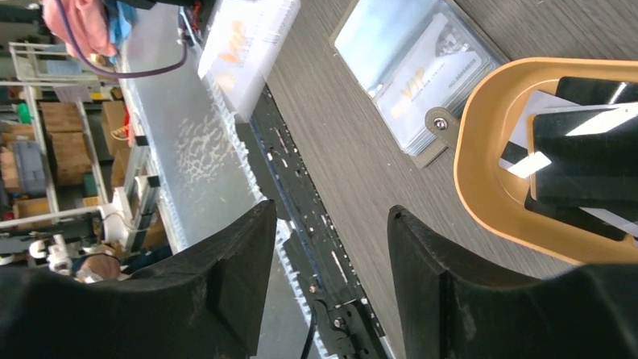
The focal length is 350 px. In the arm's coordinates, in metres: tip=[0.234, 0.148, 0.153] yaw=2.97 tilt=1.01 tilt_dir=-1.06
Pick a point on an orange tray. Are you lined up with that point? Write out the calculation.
Orange tray: pixel (491, 191)
Spot straight below the gripper: (449, 179)
Offset right in the image ≈ 0.016 m
Offset up in the image ≈ -0.010 m
Image right, in the arm's axes = (cos(yaw), sin(yaw)) = (cos(2.97), sin(2.97)) = (-0.985, 0.171)
Image up, in the arm's axes = (-sin(yaw), cos(yaw)) = (-0.171, -0.985)
Move = offset right × image right + offset up × image up = 0.016 × (-0.985, 0.171) + (-0.010) × (-0.171, -0.985) = (-0.014, 0.013) m
Goal = tip + move = (0.234, 0.148) + (-0.014, 0.013) = (0.220, 0.161) m
Length of the move = √((-0.014)² + 0.013²) = 0.019 m
Lined up (within 0.02 m)? 0.019 < 0.02, so yes
